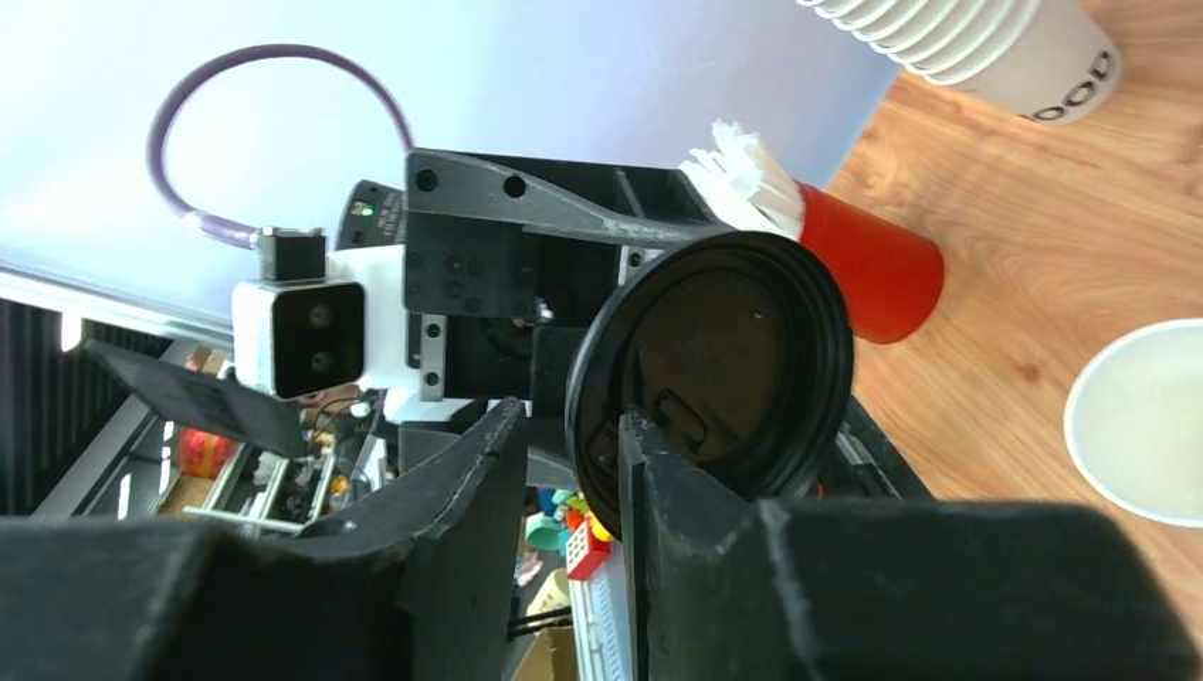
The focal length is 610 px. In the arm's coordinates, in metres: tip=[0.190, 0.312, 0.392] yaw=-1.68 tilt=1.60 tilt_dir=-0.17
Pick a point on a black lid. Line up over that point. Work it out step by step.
Black lid: pixel (715, 348)
Where the gripper would land: (799, 479)
Offset right in the picture: about 0.017 m, after correcting for the viewing angle (in raw pixels, the point is left of the landing spot)
Offset up in the picture: about 0.023 m
Picture right, in the arm's axes = (cos(yaw), sin(yaw)) = (cos(-1.68), sin(-1.68)) = (-0.109, -0.994)
Picture up, in the arm's axes = (-sin(yaw), cos(yaw)) = (0.994, -0.109)
Move = offset right * picture right + offset up * picture up = 0.017 * (-0.109, -0.994) + 0.023 * (0.994, -0.109) = (0.021, -0.019) m
Goal = tip + move = (0.190, 0.312) + (0.021, -0.019) = (0.211, 0.293) m
Distance to move = sqrt(0.021^2 + (-0.019)^2) = 0.028 m
Lined up already (within 0.02 m)? 0.028 >= 0.02, so no
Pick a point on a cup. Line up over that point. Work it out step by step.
Cup: pixel (1134, 405)
Where the gripper would land: (799, 479)
Offset right in the picture: about 0.022 m
Offset up in the picture: about 0.083 m
Picture right, in the arm's axes = (cos(yaw), sin(yaw)) = (cos(-1.68), sin(-1.68)) = (-0.109, -0.994)
Picture up, in the arm's axes = (-sin(yaw), cos(yaw)) = (0.994, -0.109)
Move = offset right * picture right + offset up * picture up = 0.022 * (-0.109, -0.994) + 0.083 * (0.994, -0.109) = (0.080, -0.031) m
Goal = tip + move = (0.190, 0.312) + (0.080, -0.031) = (0.270, 0.281) m
Distance to move = sqrt(0.080^2 + (-0.031)^2) = 0.086 m
Lined up already (within 0.02 m)? 0.086 >= 0.02, so no
